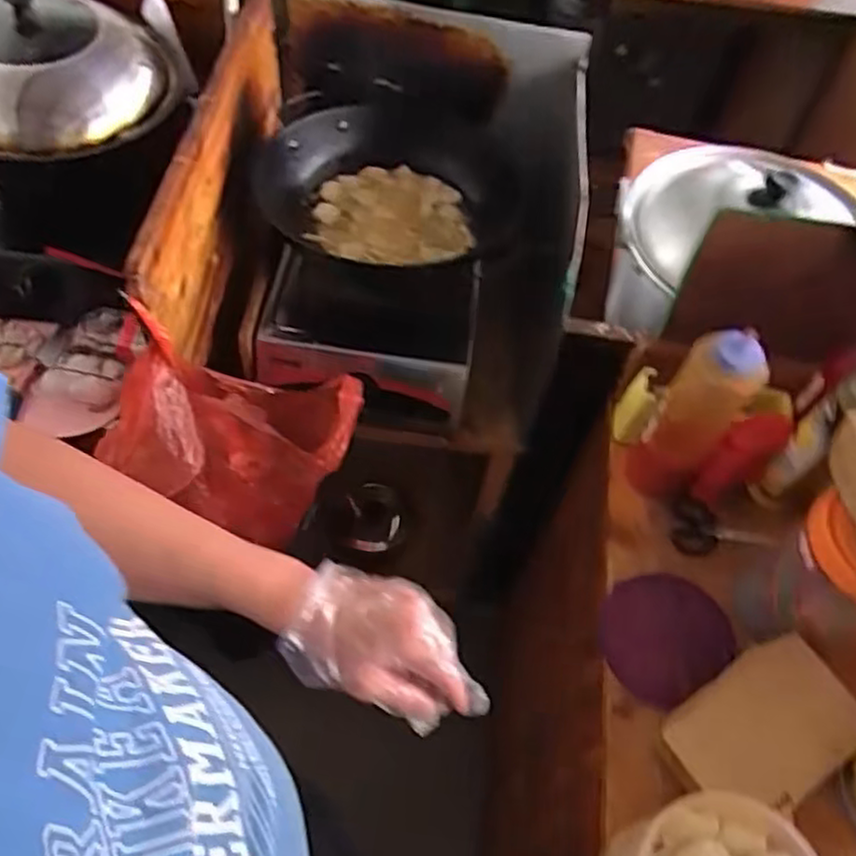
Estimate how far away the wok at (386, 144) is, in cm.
95.3
